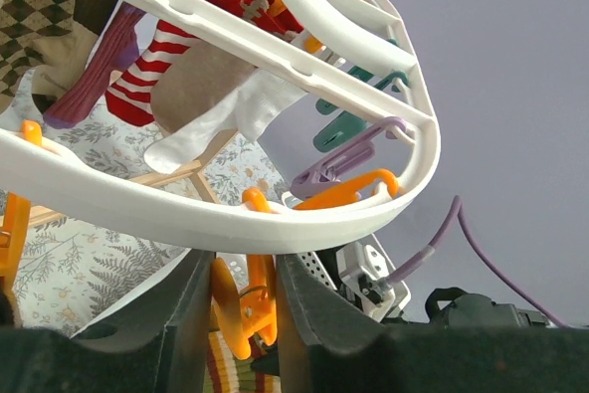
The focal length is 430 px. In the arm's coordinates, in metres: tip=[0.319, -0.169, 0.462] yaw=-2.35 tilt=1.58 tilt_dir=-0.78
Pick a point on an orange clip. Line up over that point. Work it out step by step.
Orange clip: pixel (245, 303)
Spot straight below the gripper: (244, 247)
Offset right in the picture ≈ -0.001 m
Offset up in the picture ≈ -0.022 m
Picture right, in the arm's axes = (cos(yaw), sin(yaw)) = (cos(-2.35), sin(-2.35)) = (-0.703, -0.711)
Picture up, in the arm's axes = (-sin(yaw), cos(yaw)) = (0.711, -0.703)
Move = offset right × picture right + offset up × picture up = -0.001 × (-0.703, -0.711) + (-0.022) × (0.711, -0.703) = (-0.015, 0.016) m
Goal = tip + move = (0.319, -0.169) + (-0.015, 0.016) = (0.304, -0.153) m
Length of the move = √((-0.015)² + 0.016²) = 0.022 m
Lined up to begin with (within 0.02 m)? 0.022 ≥ 0.02, so no
